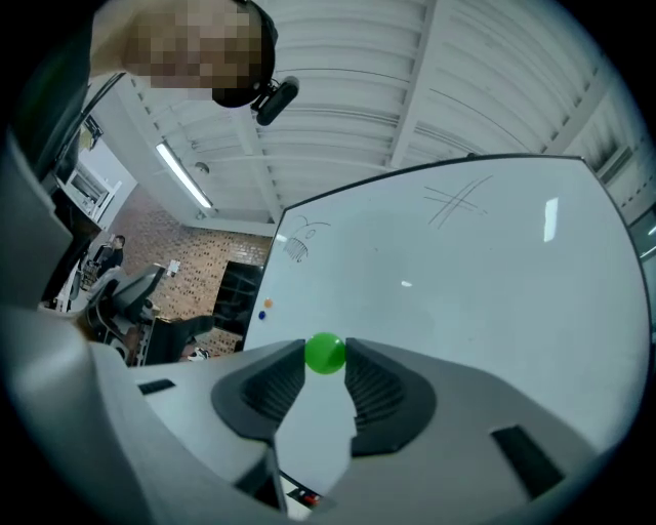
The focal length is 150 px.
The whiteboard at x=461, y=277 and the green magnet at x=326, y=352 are 11.1 inches apart.
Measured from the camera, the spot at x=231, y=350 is 80.6 inches away.
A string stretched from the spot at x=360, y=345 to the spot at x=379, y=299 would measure 8.6 inches.
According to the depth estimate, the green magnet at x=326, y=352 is 4.1 inches from the camera.
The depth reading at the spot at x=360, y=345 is 3.9 inches.
